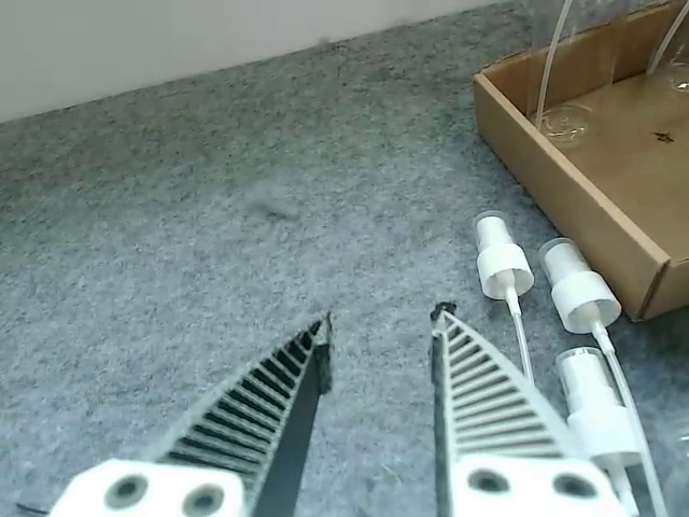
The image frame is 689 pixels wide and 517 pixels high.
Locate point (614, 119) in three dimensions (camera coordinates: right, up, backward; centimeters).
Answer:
(15.7, 8.0, -28.3)

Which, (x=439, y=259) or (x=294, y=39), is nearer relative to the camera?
(x=439, y=259)

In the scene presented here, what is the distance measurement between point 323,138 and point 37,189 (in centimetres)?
22.6

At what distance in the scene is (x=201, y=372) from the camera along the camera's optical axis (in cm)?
24.3

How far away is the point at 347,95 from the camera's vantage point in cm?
35.9

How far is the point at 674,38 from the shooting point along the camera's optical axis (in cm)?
28.5

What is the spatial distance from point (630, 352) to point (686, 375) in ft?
0.069

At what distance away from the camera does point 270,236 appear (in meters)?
0.289

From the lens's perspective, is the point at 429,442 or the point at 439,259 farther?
the point at 439,259

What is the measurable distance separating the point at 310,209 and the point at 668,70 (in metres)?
0.235

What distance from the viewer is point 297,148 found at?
334 mm

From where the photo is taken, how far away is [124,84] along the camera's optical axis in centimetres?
43.2

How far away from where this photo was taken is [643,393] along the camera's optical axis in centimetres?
19.3

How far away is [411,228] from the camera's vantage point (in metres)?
0.269

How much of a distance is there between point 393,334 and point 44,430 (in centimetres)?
18.0

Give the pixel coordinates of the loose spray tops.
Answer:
(502, 265)

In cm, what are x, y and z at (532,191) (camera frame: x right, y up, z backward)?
(9.9, 3.4, -25.6)

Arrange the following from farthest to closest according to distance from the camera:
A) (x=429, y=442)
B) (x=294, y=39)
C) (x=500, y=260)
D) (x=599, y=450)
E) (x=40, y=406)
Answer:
(x=294, y=39)
(x=40, y=406)
(x=500, y=260)
(x=429, y=442)
(x=599, y=450)
